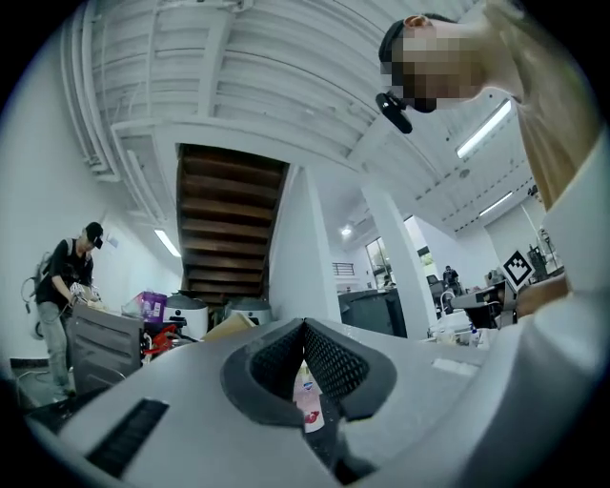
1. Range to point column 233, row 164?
Roughly 56.1 in
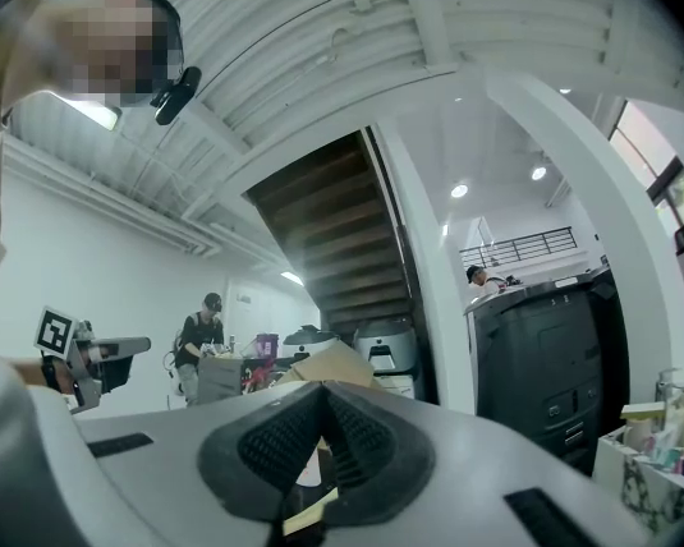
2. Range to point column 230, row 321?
Roughly 110.6 in
